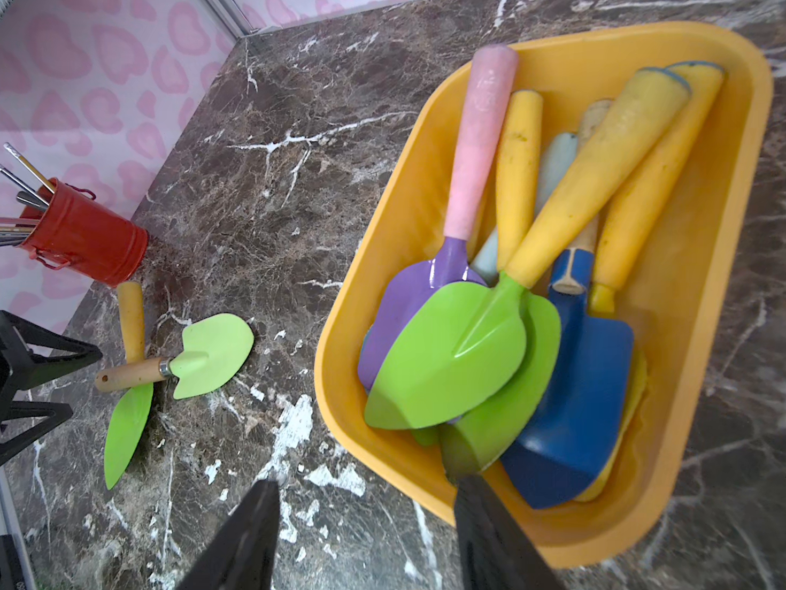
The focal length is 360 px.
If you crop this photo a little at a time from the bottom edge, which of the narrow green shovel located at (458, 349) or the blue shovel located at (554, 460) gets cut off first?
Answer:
The blue shovel
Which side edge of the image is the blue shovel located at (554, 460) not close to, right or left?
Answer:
Left
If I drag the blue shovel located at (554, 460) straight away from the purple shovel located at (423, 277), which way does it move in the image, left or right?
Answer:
Right
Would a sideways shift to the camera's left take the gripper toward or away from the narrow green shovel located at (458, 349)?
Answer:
Away from
